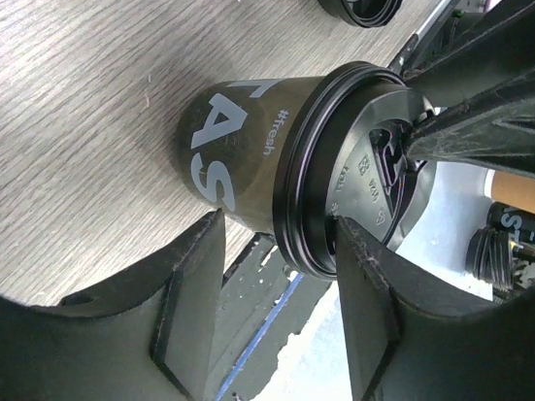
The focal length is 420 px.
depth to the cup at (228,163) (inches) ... 7
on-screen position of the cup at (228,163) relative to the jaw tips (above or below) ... above
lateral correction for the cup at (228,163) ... left
